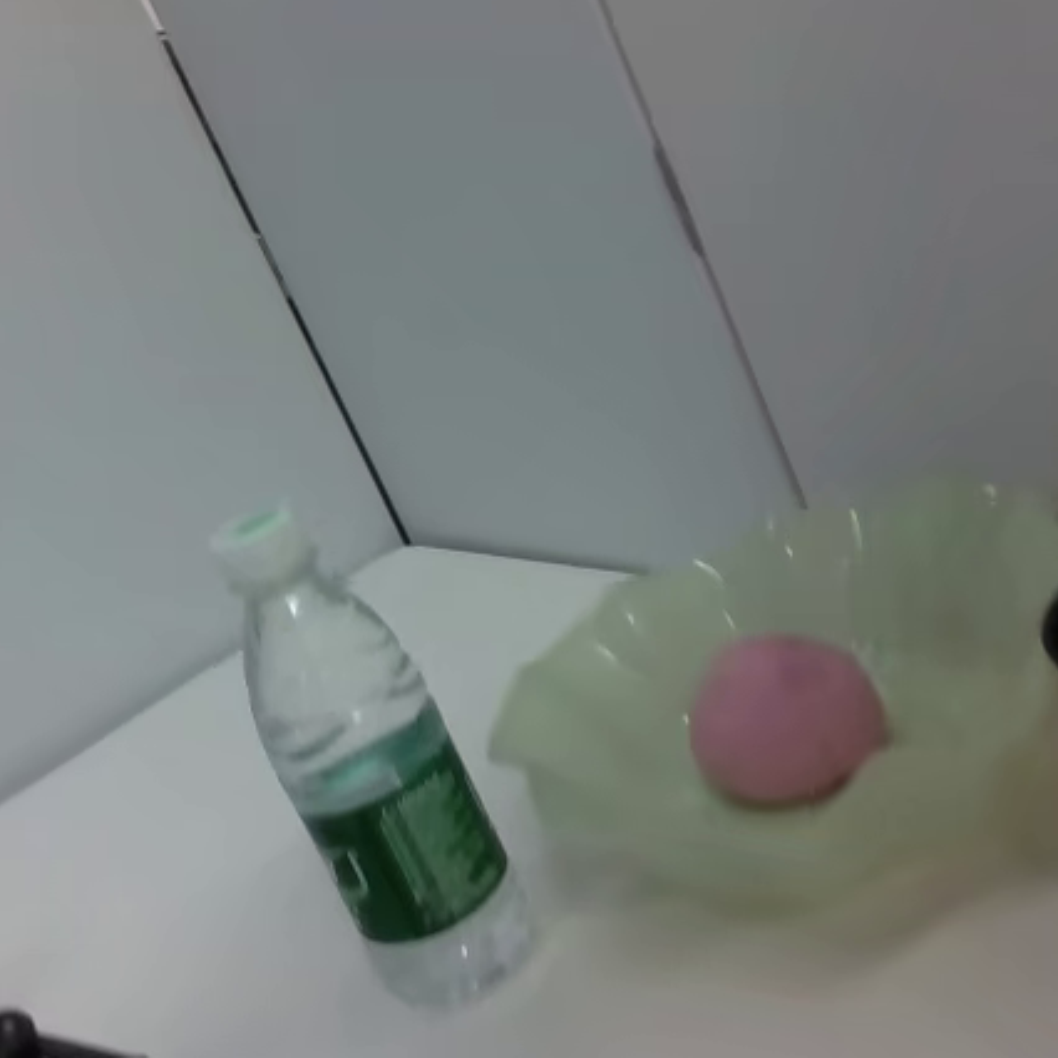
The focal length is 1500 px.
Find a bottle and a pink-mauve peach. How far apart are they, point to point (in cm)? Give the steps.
Bottle: pixel (351, 728), depth ≈ 48.9 cm
Pink-mauve peach: pixel (788, 716), depth ≈ 51.7 cm
Gap in the image plane ≈ 15.0 cm
Depth gap = 51.7 - 48.9 = 2.8 cm
Straight-line distance = √(gap in the image plane² + depth gap²) = √(15.0² + 2.8²) = 15.3 cm
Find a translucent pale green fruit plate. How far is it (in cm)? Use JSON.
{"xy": [932, 579], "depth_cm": 56.5}
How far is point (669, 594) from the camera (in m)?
0.613
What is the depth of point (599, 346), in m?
0.710
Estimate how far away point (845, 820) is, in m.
0.460
